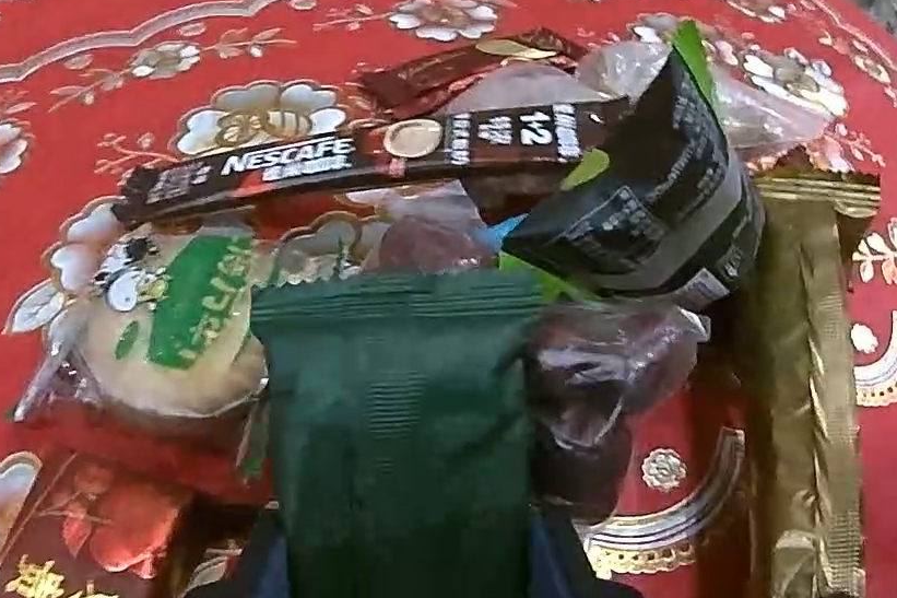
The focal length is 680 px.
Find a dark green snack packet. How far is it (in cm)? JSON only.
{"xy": [398, 412], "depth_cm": 11.5}
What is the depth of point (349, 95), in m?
0.230
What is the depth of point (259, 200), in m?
0.174
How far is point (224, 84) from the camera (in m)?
0.229
